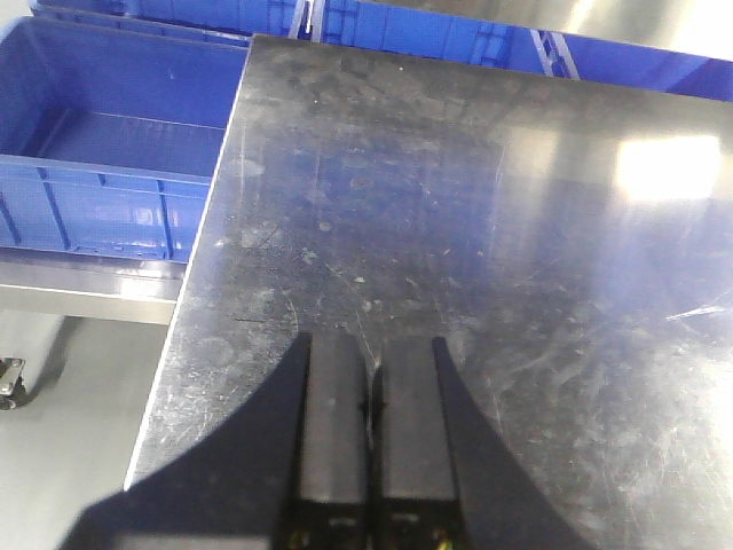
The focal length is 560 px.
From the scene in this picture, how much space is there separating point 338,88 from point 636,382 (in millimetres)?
290

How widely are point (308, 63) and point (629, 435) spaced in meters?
0.347

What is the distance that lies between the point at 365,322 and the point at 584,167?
226 mm

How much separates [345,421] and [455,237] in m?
0.273

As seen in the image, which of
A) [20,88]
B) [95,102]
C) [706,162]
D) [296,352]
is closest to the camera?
[296,352]

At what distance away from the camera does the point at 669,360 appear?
31.3cm

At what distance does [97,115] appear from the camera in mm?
992

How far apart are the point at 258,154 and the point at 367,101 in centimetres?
10.7

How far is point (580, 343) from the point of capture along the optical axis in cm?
31.2

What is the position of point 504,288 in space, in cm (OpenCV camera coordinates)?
(8.8, 2.3, 33.1)

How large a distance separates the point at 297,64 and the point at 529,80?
0.199 metres

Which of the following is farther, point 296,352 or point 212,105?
point 212,105

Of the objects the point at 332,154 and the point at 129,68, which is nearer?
the point at 332,154

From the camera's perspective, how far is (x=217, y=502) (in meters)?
0.065

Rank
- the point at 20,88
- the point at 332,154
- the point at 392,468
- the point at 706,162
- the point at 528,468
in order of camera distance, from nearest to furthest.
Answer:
the point at 392,468 < the point at 528,468 < the point at 332,154 < the point at 706,162 < the point at 20,88

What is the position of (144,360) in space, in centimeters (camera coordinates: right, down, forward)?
(-40.4, 22.1, 112.8)

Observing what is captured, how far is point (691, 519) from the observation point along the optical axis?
0.831 ft

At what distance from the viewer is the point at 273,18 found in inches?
40.49

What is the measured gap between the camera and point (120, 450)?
1.006m

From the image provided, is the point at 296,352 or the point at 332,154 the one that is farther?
the point at 332,154

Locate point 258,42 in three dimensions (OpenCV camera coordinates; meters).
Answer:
(-0.077, -0.169, 0.476)

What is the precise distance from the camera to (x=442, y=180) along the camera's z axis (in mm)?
389

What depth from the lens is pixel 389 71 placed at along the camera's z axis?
474 mm
